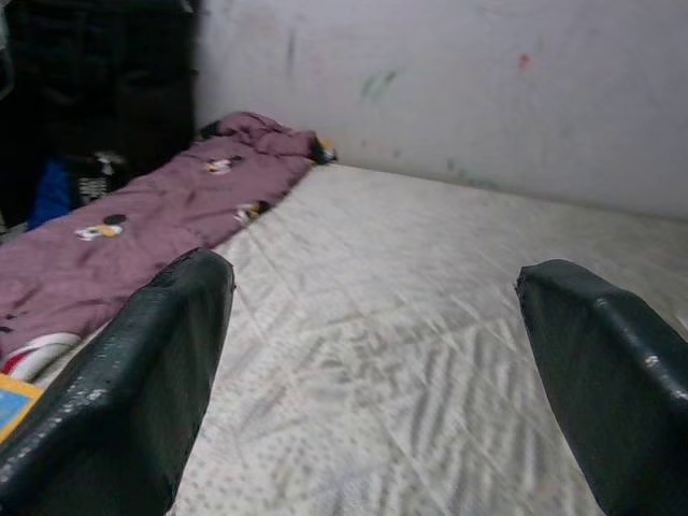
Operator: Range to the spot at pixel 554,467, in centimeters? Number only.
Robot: 55.0
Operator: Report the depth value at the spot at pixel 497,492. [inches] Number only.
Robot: 20.3
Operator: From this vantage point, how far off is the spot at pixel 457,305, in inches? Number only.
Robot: 33.0
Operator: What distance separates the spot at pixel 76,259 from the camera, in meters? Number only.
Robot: 0.878
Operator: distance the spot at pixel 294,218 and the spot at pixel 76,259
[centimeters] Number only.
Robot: 49.2
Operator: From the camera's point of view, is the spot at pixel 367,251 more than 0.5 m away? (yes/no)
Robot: Yes
